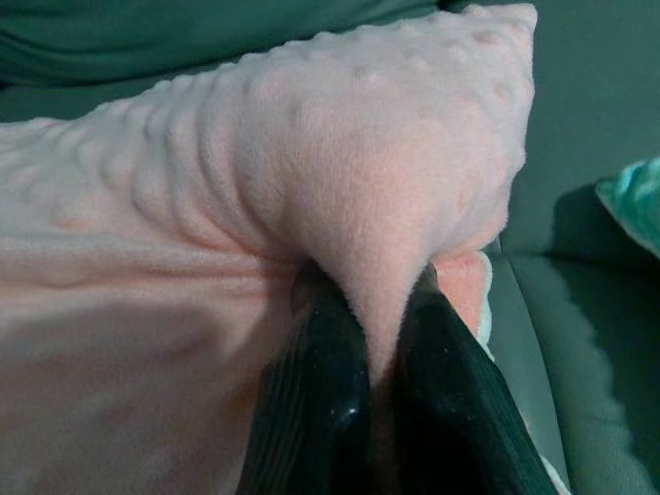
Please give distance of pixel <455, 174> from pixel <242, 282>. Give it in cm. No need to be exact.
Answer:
6 cm
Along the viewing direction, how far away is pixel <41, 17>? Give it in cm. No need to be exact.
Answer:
40 cm
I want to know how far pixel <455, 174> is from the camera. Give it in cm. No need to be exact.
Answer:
8 cm
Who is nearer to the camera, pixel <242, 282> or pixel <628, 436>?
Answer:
pixel <242, 282>
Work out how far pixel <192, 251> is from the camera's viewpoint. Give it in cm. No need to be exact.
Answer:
10 cm
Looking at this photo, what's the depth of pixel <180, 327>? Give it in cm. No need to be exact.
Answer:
10 cm
